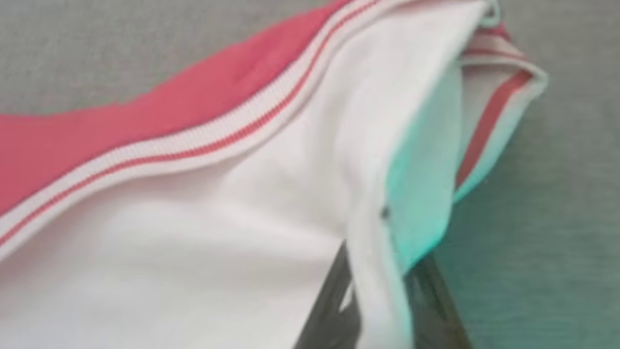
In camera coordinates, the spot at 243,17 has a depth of 19 centimeters.
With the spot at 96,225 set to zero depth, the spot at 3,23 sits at 9 centimeters.
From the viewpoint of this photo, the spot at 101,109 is 17 centimeters away.
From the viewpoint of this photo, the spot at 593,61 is 15 centimeters away.
